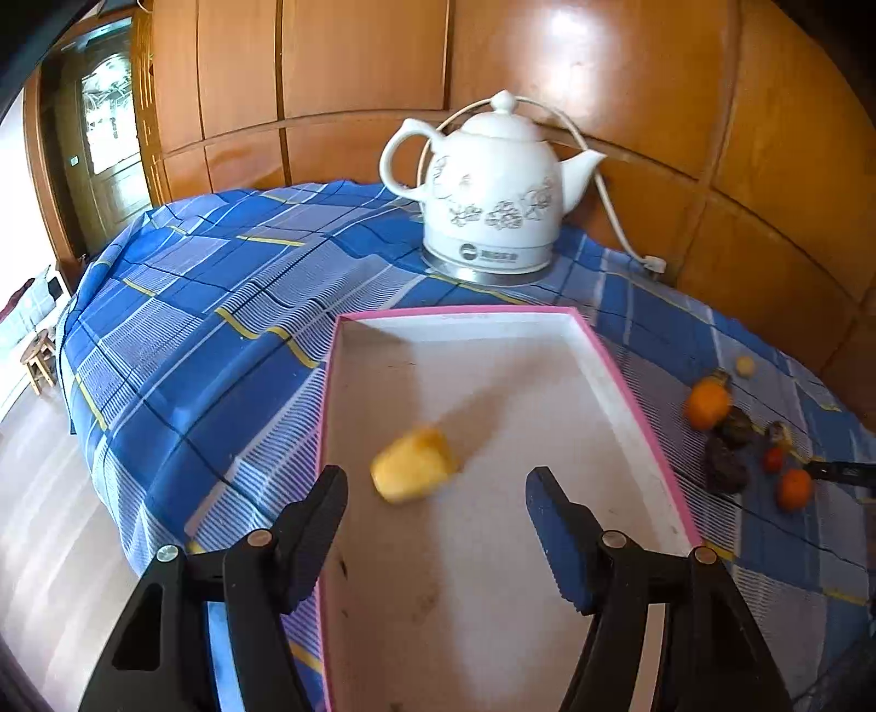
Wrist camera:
Q1. Comparing closeness to the camera, which of these claims is a mistake: the yellow fruit @ (418, 463) is nearer or the white kettle is nearer?
A1. The white kettle is nearer.

Q2. Someone ordered these by distance from the lens, farthest first: the yellow fruit @ (418, 463), then the white kettle. Is that wrong or correct?
A2. Wrong.

